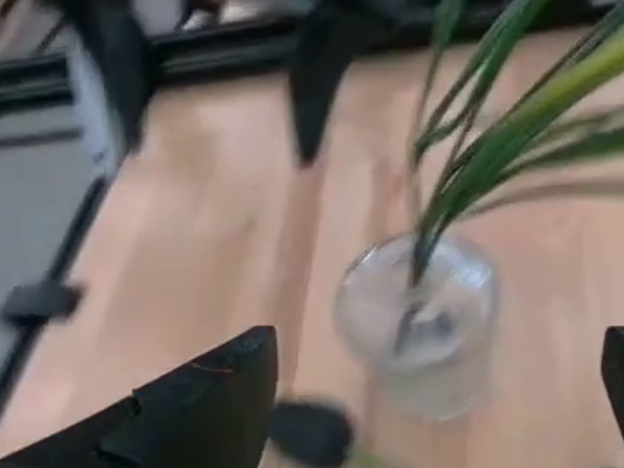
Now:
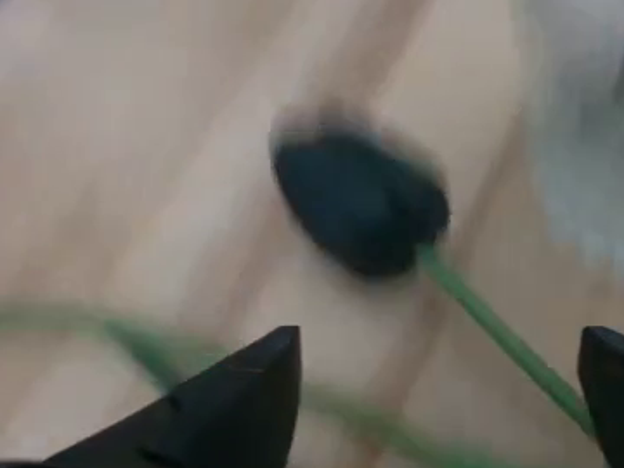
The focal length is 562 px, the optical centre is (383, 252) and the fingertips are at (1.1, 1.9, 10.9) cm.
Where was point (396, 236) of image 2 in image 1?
[333, 446]
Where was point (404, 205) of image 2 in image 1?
[334, 432]
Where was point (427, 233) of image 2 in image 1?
[348, 440]
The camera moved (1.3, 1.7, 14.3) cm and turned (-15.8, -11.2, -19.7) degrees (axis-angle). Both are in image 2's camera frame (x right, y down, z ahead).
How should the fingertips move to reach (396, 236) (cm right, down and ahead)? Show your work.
In image 1: (333, 446)
Lens distortion: small
Corrected for the turn = (333, 446) rotated by (15.8, 11.2, 19.7) degrees = (408, 278)
Shift in y = 278 - 236 = 42 px
Pixels from centre = 278 - 252 = 26 px
Depth = (focal length * move down - pixels from centre * move ahead) / shift = (562 * 1.7 - 26 * 14.3) / 42 = (955.4 - 371.8) / 42 = 583.6 / 42 = 13.9 cm
Right of the camera = (x - centre x) * depth / focal length = (396 - 383) * 13.9 / 562 = 0.3 cm
Down from the camera = (y - centre y) * depth / focal length = (236 - 252) * 13.9 / 562 = -0.4 cm
From the fingertips = (right, down, depth) - fingertips = (0.3, -0.4, 13.9) - (1.1, 1.9, 10.9) = (-0.8, -2.3, 3.0) cm
Between the fingers? no
